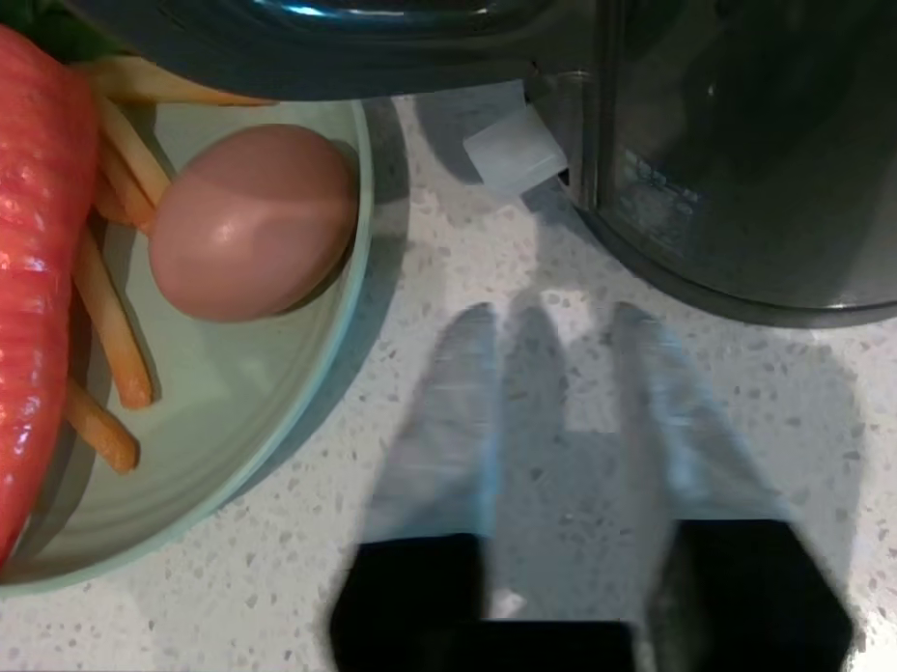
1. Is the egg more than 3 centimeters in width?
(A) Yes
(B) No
(A) Yes
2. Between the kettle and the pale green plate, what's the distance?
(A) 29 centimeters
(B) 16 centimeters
(B) 16 centimeters
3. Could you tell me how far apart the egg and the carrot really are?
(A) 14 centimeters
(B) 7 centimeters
(B) 7 centimeters
